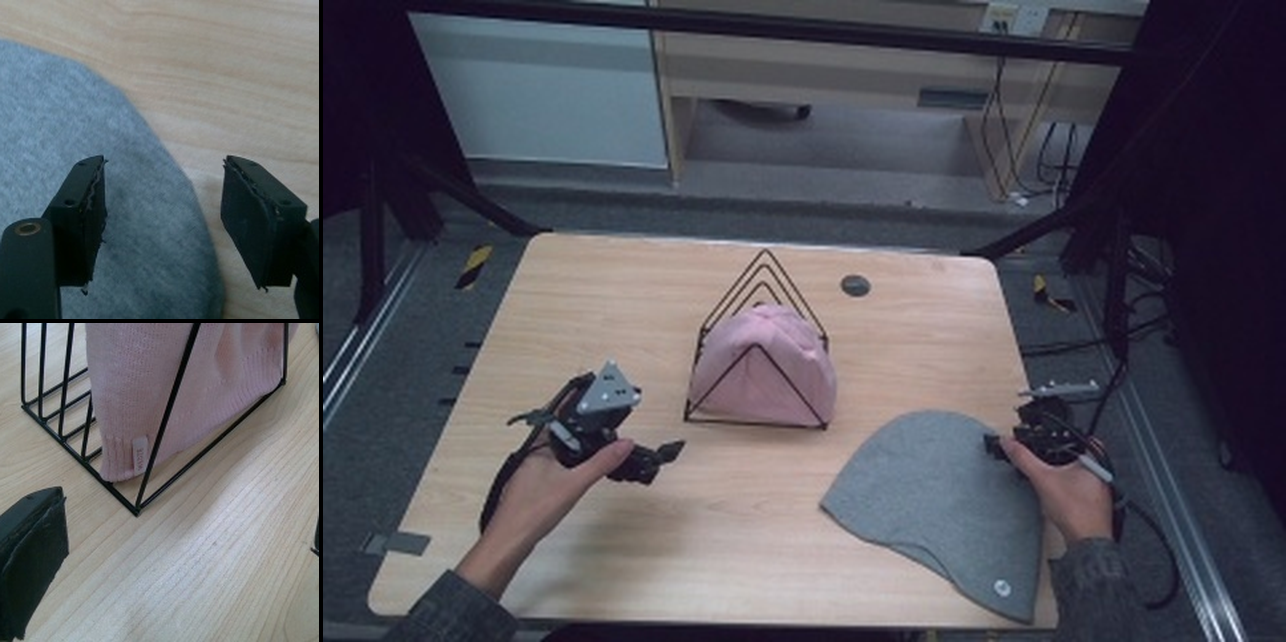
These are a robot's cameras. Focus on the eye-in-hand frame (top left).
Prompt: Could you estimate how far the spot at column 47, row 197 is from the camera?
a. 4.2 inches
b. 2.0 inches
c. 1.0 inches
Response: a

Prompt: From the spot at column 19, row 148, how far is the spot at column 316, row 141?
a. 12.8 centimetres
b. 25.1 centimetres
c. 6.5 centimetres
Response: a

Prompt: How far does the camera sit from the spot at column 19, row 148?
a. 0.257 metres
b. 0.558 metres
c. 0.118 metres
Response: c

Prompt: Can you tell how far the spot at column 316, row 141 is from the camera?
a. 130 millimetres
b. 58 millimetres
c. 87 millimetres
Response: a

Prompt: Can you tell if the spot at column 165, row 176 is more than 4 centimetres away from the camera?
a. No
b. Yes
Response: b

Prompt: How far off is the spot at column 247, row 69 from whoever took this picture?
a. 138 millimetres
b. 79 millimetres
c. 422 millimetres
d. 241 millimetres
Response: a

